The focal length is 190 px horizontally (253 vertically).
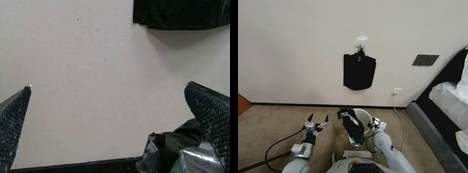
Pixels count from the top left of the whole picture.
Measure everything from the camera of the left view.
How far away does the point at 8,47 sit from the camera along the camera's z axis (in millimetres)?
508

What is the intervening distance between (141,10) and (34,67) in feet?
1.07

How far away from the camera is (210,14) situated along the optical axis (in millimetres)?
503

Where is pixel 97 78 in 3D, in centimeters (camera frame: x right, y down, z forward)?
(-5.3, -1.8, 57.7)

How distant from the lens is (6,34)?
0.50m

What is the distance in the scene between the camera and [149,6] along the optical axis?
0.51 meters

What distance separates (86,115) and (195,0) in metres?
0.39

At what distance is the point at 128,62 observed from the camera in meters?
0.57

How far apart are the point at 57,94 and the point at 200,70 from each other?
0.44 meters

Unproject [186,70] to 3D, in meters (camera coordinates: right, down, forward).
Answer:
(0.214, -0.036, 0.608)

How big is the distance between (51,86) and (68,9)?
0.598 ft

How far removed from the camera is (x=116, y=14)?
52.3 cm

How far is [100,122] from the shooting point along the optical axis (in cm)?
62.8

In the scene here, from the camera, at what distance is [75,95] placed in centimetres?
58.5
